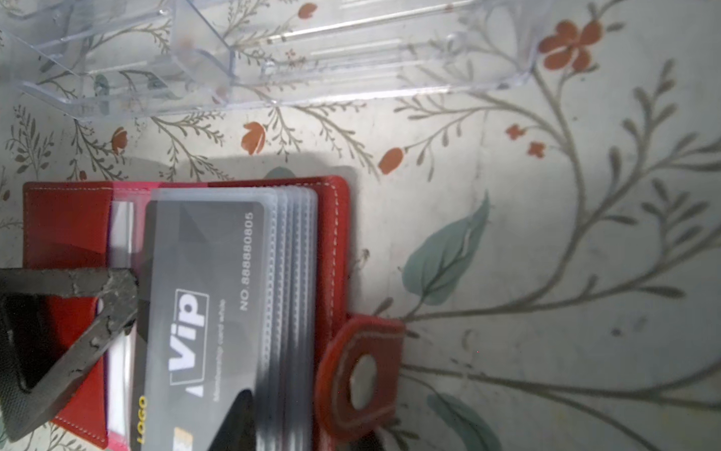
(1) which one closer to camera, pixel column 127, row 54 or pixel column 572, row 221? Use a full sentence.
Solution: Between pixel column 127, row 54 and pixel column 572, row 221, the one closer to the camera is pixel column 572, row 221.
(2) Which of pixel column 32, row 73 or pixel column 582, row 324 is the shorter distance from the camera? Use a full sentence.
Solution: Comparing pixel column 32, row 73 and pixel column 582, row 324, the smaller distance from the camera belongs to pixel column 582, row 324.
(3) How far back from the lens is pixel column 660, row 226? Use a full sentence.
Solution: In camera coordinates, pixel column 660, row 226 has a depth of 3.6 inches.
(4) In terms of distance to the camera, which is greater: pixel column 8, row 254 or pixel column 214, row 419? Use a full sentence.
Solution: Comparing how far pixel column 8, row 254 and pixel column 214, row 419 are from the camera, the farther is pixel column 8, row 254.
